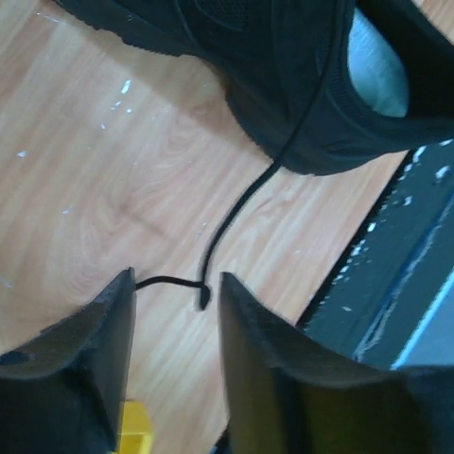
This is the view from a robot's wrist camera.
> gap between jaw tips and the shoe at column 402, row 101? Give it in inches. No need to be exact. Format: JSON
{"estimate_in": 7}
